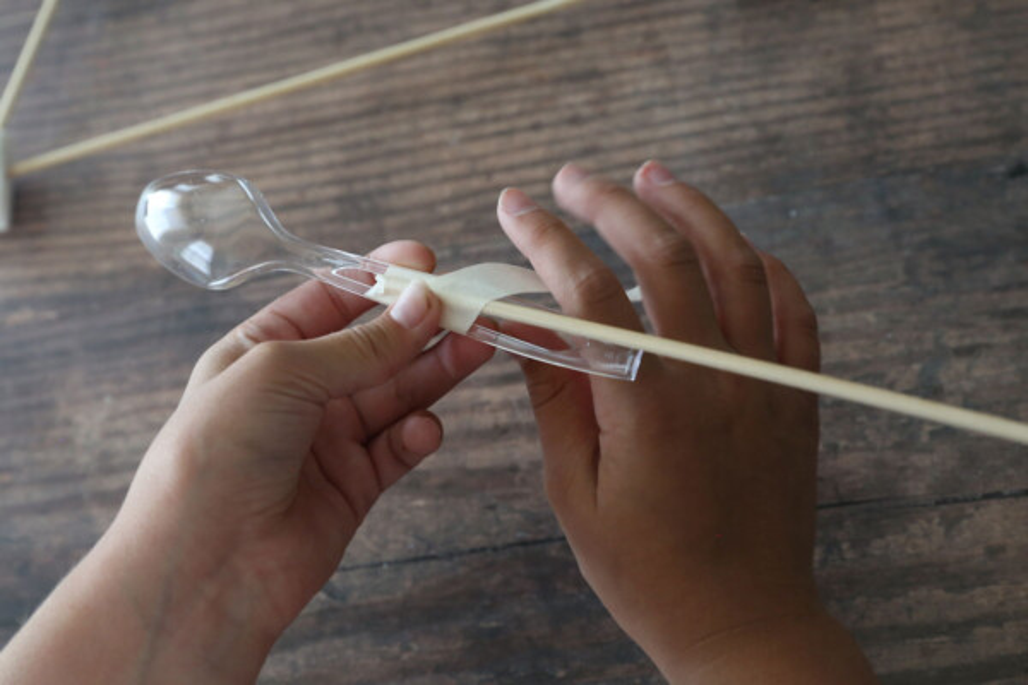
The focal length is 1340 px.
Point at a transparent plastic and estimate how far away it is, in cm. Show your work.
Position in the image: (259, 244)
Endpoints: (139, 202), (636, 370)
Span in the image = sqrt((636 - 139)^2 + (370 - 202)^2) = 525 px
Real span ≈ 15.0 cm
Distance from the camera = focal length * real span / span in the image = 1340 * 15.0 / 525 = 38.3 cm
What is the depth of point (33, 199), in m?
0.468
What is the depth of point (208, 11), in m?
0.484
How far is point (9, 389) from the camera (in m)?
0.444
